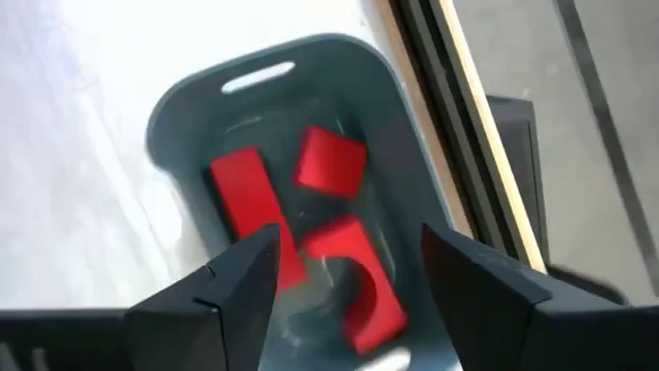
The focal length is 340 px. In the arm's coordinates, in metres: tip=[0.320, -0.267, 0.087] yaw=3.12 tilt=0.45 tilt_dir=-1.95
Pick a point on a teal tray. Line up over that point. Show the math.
Teal tray: at (185, 98)
Spot straight below the gripper: (325, 224)
Gap right in the picture ≈ -0.061 m
Gap up in the picture ≈ 0.052 m
Picture right, in the arm's axes = (cos(yaw), sin(yaw)) = (cos(3.12), sin(3.12)) = (-1.000, 0.022)
Picture up, in the arm's axes = (-sin(yaw), cos(yaw)) = (-0.022, -1.000)
Move = gap right · picture right + gap up · picture up = -0.061 · (-1.000, 0.022) + 0.052 · (-0.022, -1.000) = (0.060, -0.053) m
Goal = tip + move = (0.320, -0.267) + (0.060, -0.053) = (0.380, -0.320) m
Distance to move = √(0.060² + (-0.053)²) = 0.080 m
Lined up before the move (within 0.02 m)? 0.080 ≥ 0.02, so no
